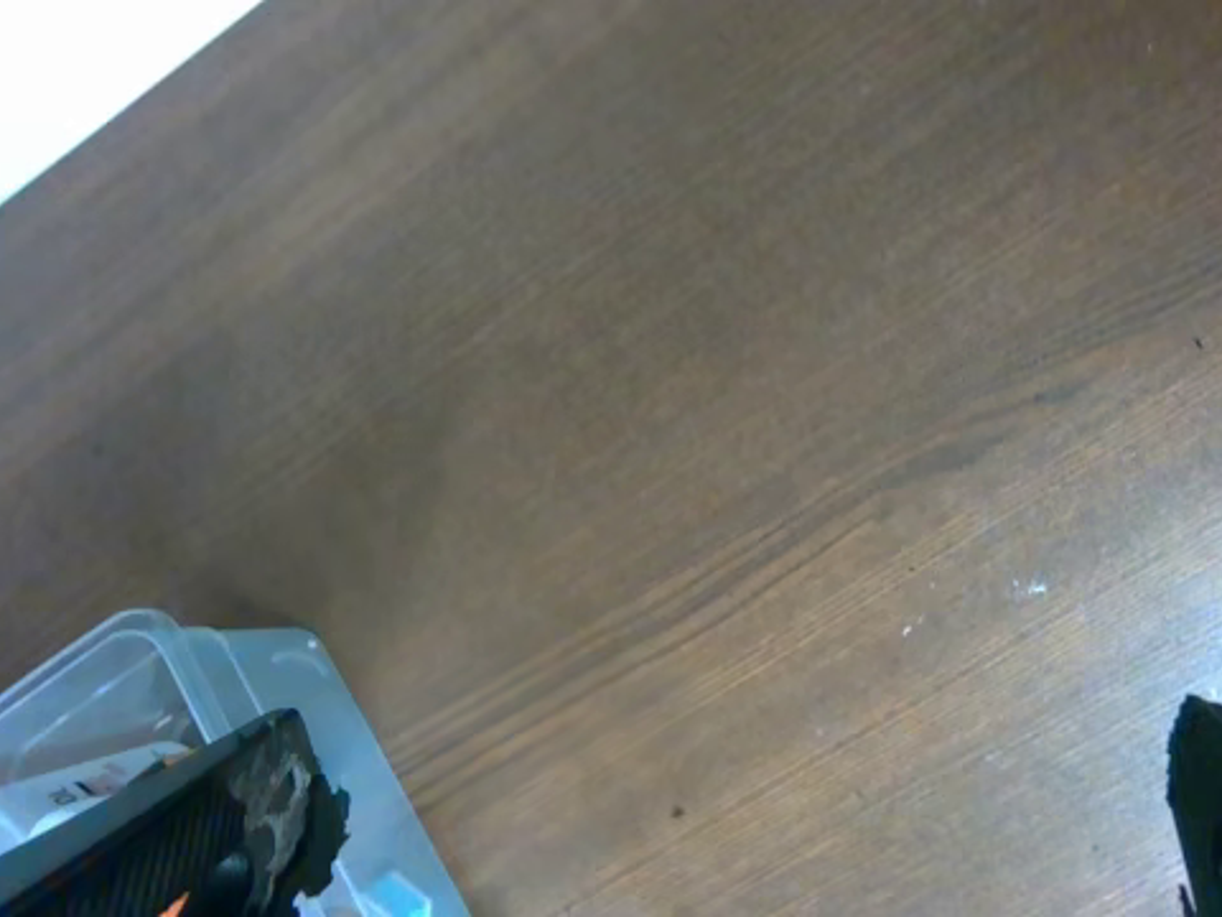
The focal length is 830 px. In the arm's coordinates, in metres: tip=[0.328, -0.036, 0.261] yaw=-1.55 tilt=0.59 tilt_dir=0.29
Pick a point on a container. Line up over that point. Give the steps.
Container: pixel (148, 683)
Spot straight below the gripper: (825, 622)
Gap right in the picture ≈ -0.269 m
Gap up in the picture ≈ -0.024 m
Picture right, in the arm's axes = (cos(yaw), sin(yaw)) = (cos(-1.55), sin(-1.55)) = (0.021, -1.000)
Picture up, in the arm's axes = (-sin(yaw), cos(yaw)) = (1.000, 0.021)
Move = gap right * picture right + gap up * picture up = -0.269 * (0.021, -1.000) + (-0.024) * (1.000, 0.021) = (-0.030, 0.268) m
Target = tip + move = (0.328, -0.036) + (-0.030, 0.268) = (0.298, 0.232) m
Length of the move = sqrt((-0.030)^2 + 0.268^2) = 0.270 m
Lined up before moving (within 0.02 m)? 0.270 >= 0.02, so no
